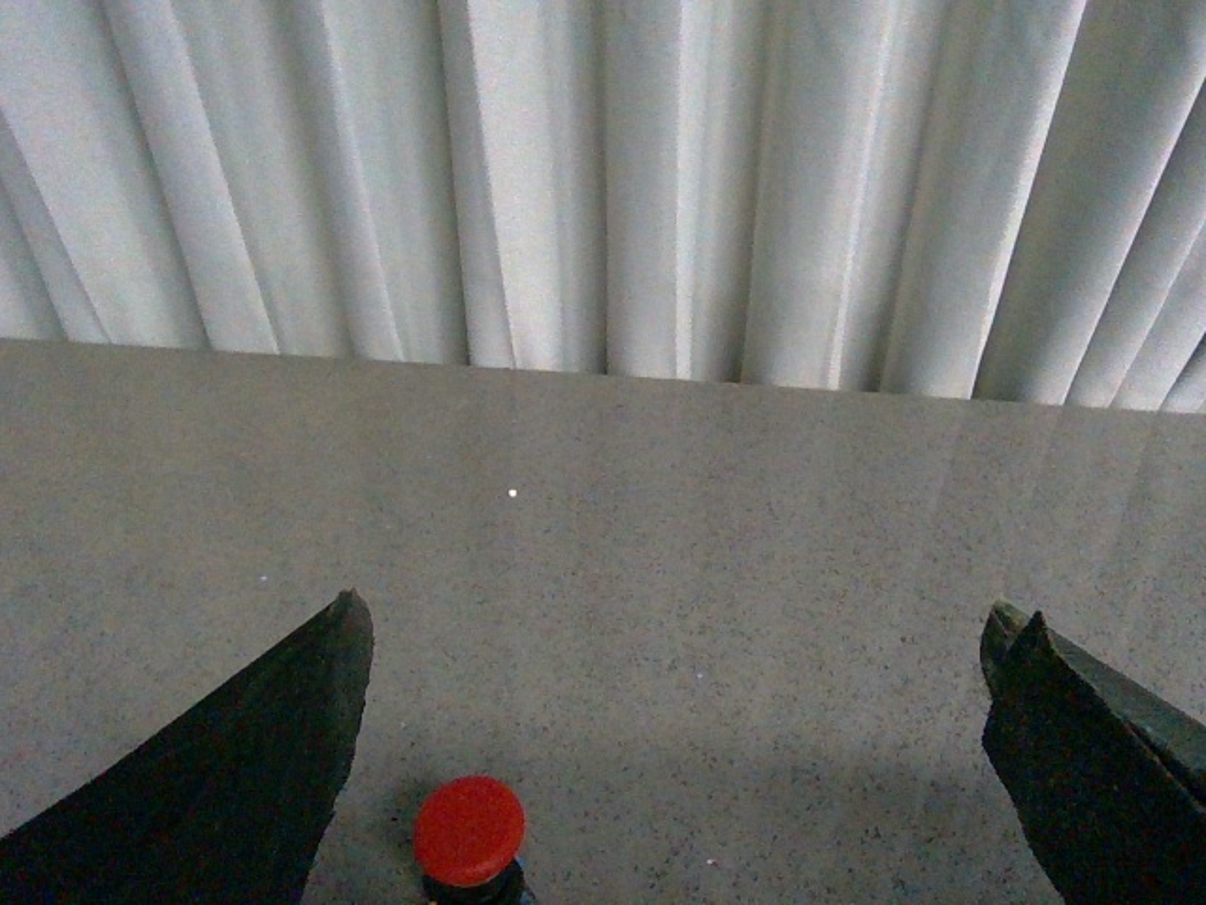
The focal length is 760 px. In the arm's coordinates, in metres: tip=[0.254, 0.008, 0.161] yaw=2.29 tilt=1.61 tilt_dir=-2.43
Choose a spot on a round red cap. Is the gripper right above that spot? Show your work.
Round red cap: pixel (472, 830)
Going straight down, the gripper lands: below the picture
Offset right in the picture: about -0.050 m
Offset up in the picture: about 0.086 m
Picture right, in the arm's axes = (cos(yaw), sin(yaw)) = (cos(2.29), sin(2.29)) = (-0.659, 0.752)
Picture up, in the arm's axes = (-sin(yaw), cos(yaw)) = (-0.752, -0.659)
Move = offset right * picture right + offset up * picture up = -0.050 * (-0.659, 0.752) + 0.086 * (-0.752, -0.659) = (-0.032, -0.094) m
Target = tip + move = (0.254, 0.008) + (-0.032, -0.094) = (0.222, -0.086) m
Distance to move = sqrt((-0.032)^2 + (-0.094)^2) = 0.099 m
Lined up (within 0.02 m)? 0.099 >= 0.02, so no
